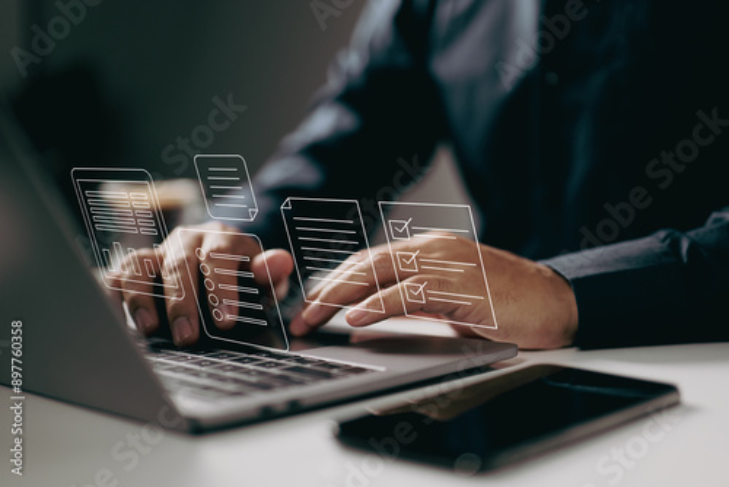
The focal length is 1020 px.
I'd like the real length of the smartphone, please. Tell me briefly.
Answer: The maximum extent of the smartphone is roughly 15.2cm.
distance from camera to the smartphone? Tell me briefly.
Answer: Seen from the camera, the smartphone lies at a depth of 45.8cm.
